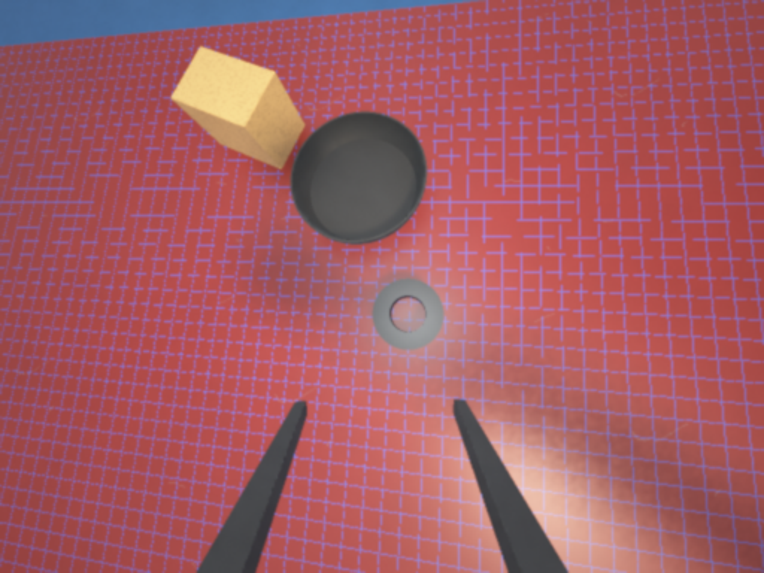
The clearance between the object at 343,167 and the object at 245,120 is 0.03 m.
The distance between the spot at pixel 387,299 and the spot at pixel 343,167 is 0.15 m.
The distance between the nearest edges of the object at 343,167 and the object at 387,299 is 0.04 m.
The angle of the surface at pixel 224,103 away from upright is 90°.
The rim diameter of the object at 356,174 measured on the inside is 0.13 m.
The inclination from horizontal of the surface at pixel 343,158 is 0°.
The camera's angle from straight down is 11°.
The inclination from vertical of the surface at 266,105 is 1°.
